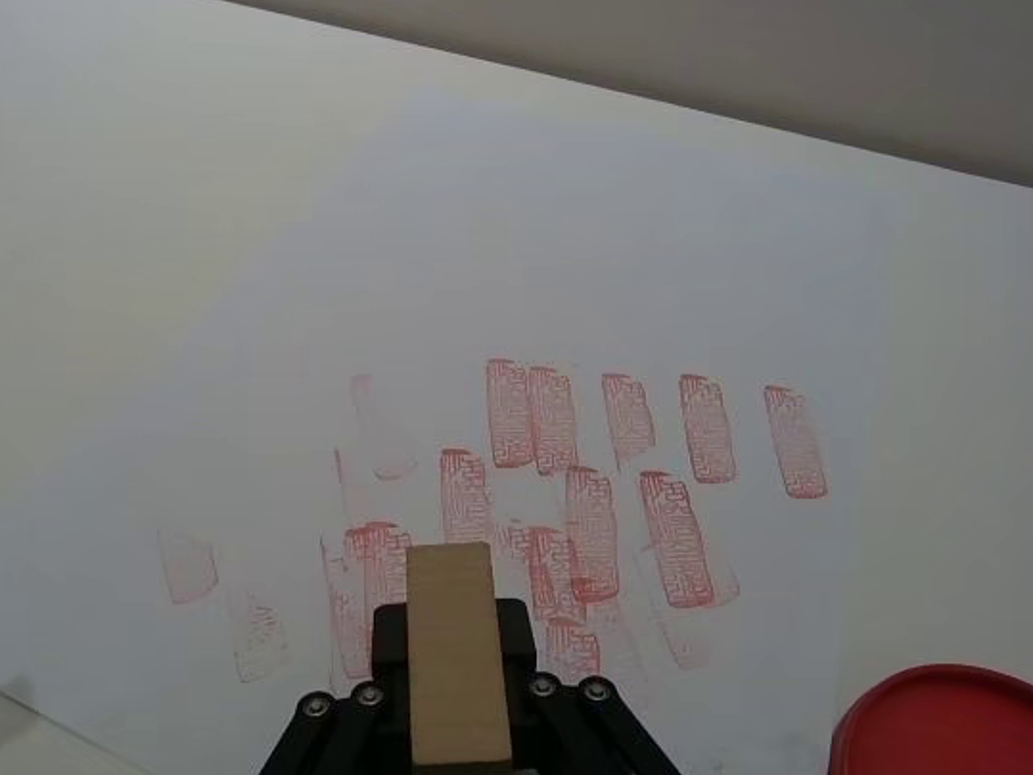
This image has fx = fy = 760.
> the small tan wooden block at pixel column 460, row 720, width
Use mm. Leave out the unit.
19
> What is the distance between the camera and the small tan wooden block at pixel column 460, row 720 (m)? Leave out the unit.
0.146
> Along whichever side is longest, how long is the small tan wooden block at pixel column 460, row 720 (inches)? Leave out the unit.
1.8
